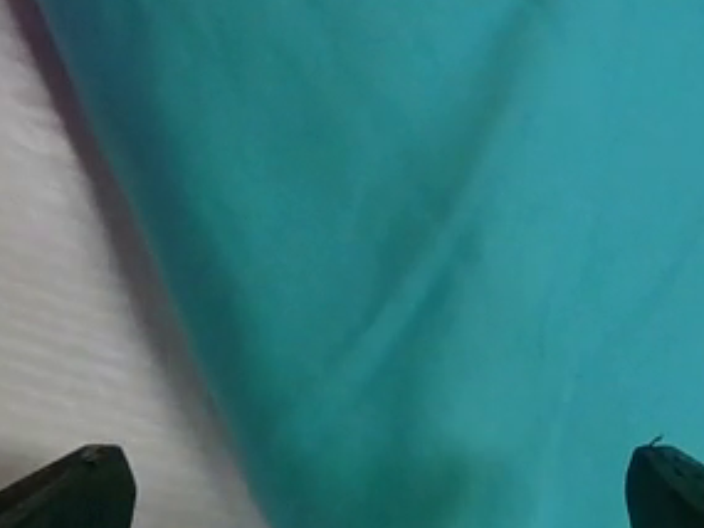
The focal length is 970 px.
[request] How far from the camera would you say point (665, 363) is? Round it.
[reply] The camera is 19 centimeters from point (665, 363).
[request] I want to know how far point (552, 507) is from the camera. Round it.
[reply] 18 centimeters.
[request] Give me the range from the camera to point (645, 413). Round it.
[reply] The camera is 19 centimeters from point (645, 413).
